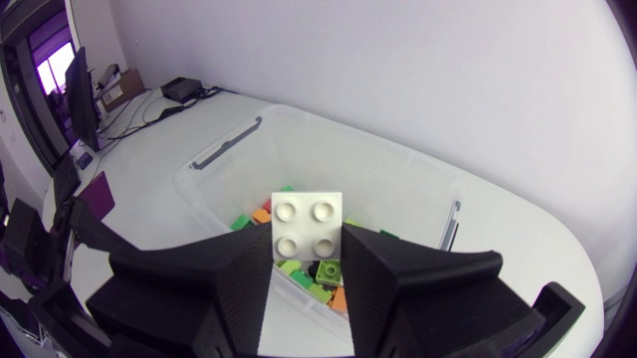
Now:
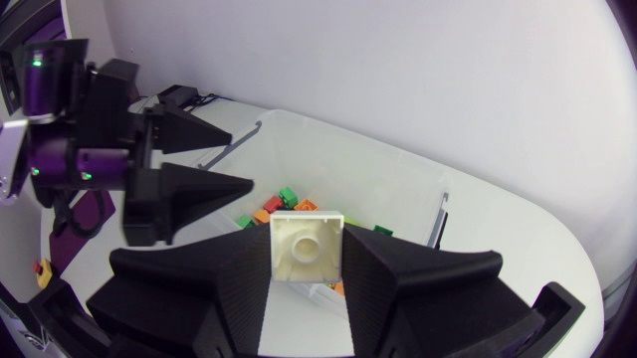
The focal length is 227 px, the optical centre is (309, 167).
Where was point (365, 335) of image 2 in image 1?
on the gripper
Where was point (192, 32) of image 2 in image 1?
[196, 24]
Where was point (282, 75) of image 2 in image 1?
[286, 68]
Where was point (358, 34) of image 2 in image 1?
[366, 27]
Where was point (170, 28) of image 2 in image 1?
[174, 21]
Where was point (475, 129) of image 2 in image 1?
[485, 130]
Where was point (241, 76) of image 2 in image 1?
[245, 69]
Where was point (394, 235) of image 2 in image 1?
[400, 239]
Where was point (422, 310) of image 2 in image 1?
on the gripper
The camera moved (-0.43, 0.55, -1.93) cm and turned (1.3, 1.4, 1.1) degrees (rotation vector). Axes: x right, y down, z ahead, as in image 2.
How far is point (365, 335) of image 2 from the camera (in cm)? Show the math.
Same point in image 1: it moves with the camera, so can't triangulate
Estimated depth ≈ 5.5 cm
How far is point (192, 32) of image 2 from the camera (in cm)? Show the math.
Same point in image 1: (196, 24)
Lens distortion: too large to triangulate
Estimated depth ≈ 69.5 cm
